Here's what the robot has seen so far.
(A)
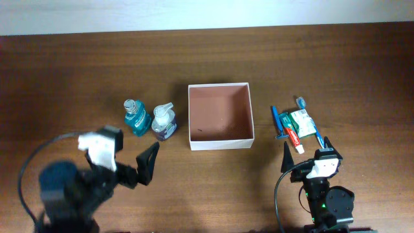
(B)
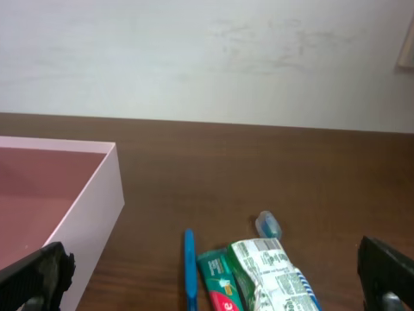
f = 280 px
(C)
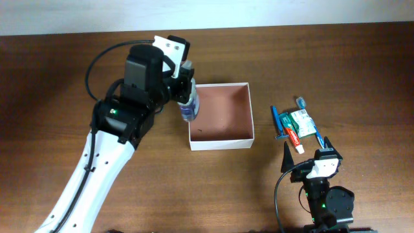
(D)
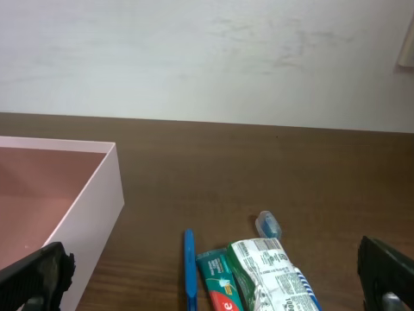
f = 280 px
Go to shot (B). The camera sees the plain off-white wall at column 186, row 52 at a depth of 55.2 cm.
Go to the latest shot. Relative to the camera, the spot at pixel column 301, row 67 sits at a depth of 55.3 cm.
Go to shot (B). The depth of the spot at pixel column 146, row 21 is 52.9 cm.
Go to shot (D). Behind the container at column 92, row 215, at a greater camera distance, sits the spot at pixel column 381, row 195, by 13.9 cm.
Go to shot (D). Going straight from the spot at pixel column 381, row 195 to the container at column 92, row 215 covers 39.4 cm.
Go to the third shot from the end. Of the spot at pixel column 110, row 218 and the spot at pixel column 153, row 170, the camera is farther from the spot at pixel column 153, row 170.
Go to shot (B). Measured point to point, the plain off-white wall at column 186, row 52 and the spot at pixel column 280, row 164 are 28.4 cm apart.
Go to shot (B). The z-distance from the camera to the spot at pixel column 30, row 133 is 55.5 cm.
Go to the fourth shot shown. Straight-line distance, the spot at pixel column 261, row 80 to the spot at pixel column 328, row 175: 23.5 cm.
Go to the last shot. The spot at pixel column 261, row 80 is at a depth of 57.2 cm.
